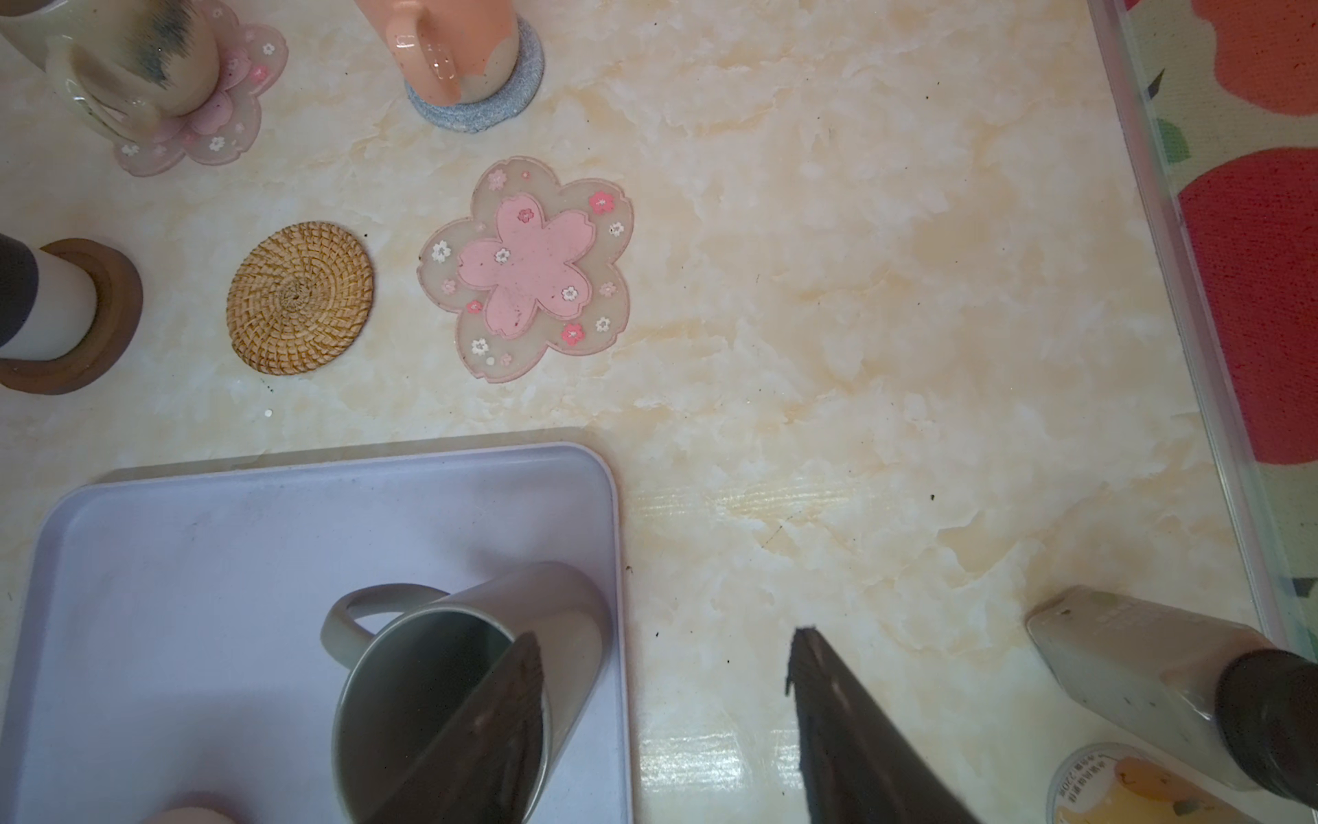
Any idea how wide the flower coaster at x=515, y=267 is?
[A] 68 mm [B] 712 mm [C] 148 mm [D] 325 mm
[C] 148 mm
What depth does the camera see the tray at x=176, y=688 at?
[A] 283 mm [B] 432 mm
[A] 283 mm
